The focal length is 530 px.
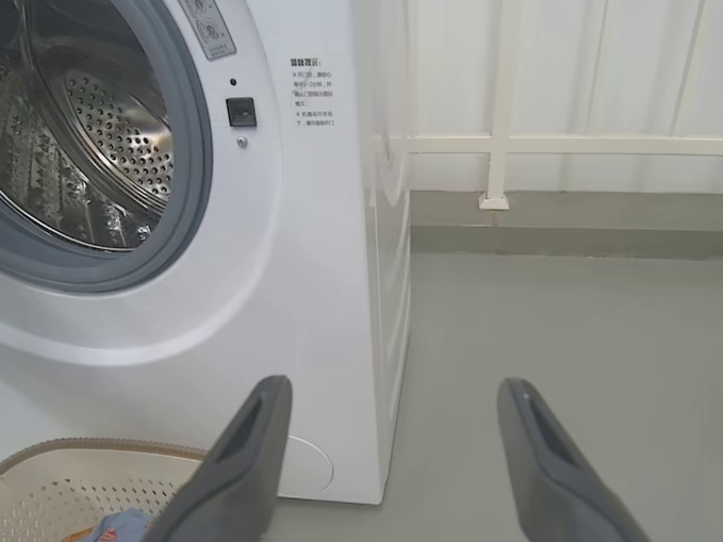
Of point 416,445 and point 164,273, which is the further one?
point 416,445

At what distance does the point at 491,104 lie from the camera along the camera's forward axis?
1.129 meters

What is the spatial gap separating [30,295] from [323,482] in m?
0.349

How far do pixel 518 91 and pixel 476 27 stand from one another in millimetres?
156

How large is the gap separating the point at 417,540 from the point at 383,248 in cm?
31.2

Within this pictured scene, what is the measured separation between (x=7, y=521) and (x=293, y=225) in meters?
0.414

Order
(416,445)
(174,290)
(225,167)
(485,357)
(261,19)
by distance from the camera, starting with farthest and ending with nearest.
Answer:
(485,357), (416,445), (174,290), (225,167), (261,19)

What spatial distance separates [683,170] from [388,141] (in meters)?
1.002

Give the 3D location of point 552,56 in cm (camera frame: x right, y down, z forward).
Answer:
(38.6, -43.3, 109.0)

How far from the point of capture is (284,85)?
36.9 cm

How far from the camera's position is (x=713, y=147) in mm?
1050

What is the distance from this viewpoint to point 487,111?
3.738 ft

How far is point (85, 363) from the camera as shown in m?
0.528

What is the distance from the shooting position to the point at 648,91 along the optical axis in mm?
1080

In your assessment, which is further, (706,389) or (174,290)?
(706,389)

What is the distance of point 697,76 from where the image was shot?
105.0cm

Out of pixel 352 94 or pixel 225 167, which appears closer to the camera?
pixel 352 94

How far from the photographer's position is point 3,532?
499 millimetres

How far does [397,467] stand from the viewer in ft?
2.086

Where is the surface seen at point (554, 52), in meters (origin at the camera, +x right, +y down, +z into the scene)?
(0.389, -0.440, 1.086)

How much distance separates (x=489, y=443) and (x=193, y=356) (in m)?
0.382

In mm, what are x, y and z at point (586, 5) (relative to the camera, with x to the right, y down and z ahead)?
(434, -512, 1039)

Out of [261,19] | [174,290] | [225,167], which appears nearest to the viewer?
[261,19]
